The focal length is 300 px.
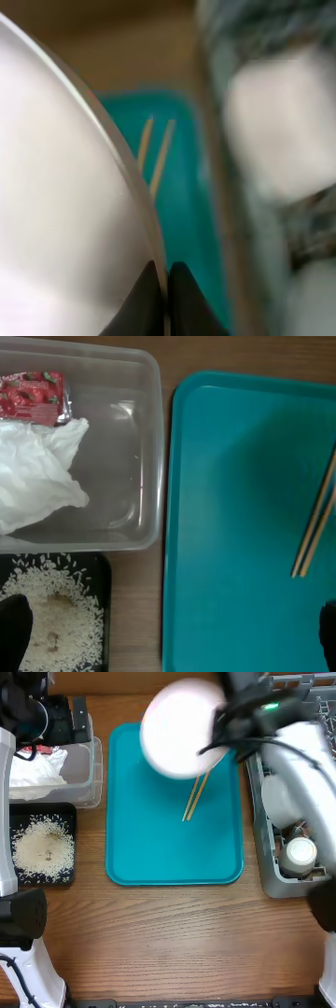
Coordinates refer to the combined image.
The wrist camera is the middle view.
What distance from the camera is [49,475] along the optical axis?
0.338 metres

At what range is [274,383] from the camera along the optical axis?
398mm

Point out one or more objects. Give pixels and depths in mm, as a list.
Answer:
- red wrapper (3, 393): 320 mm

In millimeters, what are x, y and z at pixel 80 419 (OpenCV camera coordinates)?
(-98, -95, 345)

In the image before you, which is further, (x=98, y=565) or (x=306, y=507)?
(x=306, y=507)

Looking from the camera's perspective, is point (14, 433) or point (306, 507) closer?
point (14, 433)

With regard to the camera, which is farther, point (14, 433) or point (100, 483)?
point (100, 483)

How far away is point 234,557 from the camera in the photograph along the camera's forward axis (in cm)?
39.4

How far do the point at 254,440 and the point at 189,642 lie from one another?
0.907ft

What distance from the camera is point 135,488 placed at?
0.380 metres

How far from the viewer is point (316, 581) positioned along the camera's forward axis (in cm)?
40.8

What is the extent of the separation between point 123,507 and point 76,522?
0.060m

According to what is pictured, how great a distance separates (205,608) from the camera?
0.386 metres

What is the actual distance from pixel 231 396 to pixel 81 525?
0.256 meters

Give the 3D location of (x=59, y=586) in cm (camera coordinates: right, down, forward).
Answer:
(-12.8, 9.8, 36.1)

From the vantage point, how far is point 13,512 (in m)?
0.336

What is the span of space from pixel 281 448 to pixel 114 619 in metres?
0.311

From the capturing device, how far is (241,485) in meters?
0.399
